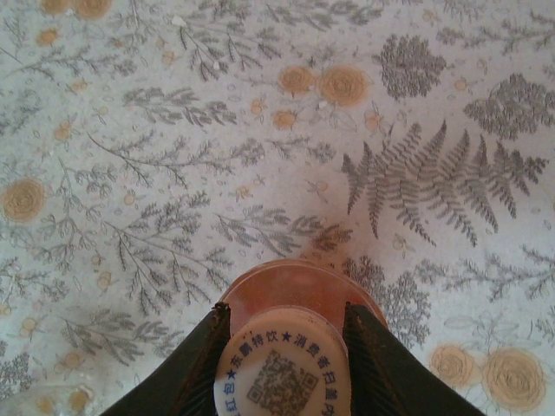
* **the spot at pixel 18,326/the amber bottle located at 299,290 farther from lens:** spot at pixel 18,326
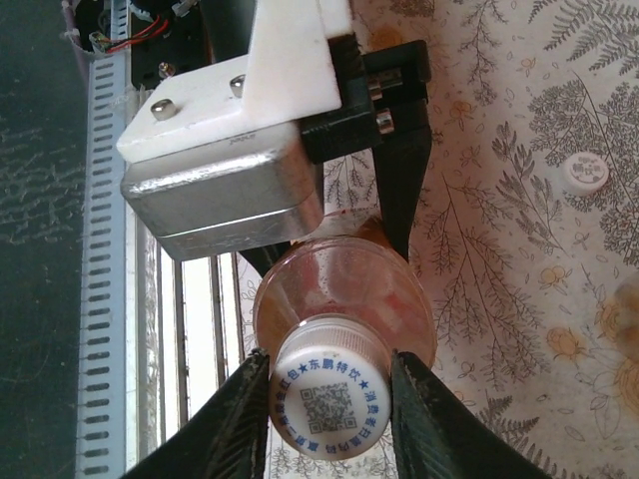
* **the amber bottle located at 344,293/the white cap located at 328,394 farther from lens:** amber bottle
